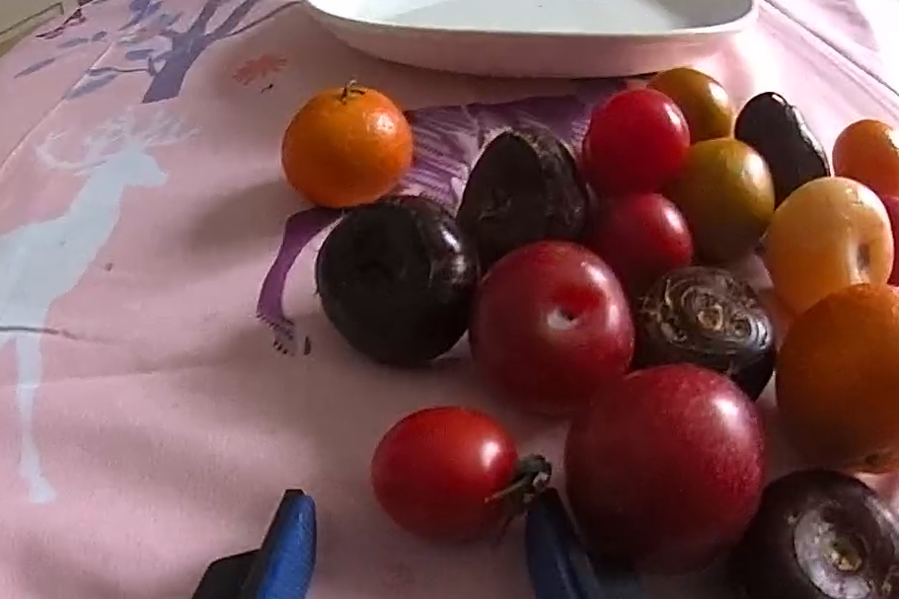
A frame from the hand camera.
Input: After releasing the dark passion fruit at (397, 266), which way in the camera image should the wrist move to get to the red tomato at (637, 137), left or right?
Output: right
Input: Suppose a detector swapped the horizontal pixel positions of the red tomato at (637, 137) and the dark passion fruit at (397, 266), with x growing rightward. Would the x-value it gives the red tomato at (637, 137) be too large or too small?
Output: too small
Input: Viewing this photo on a small screen that starts at the top and scrolls down, which of the dark passion fruit at (397, 266) or the red tomato at (637, 137) comes into view first?
Output: the red tomato
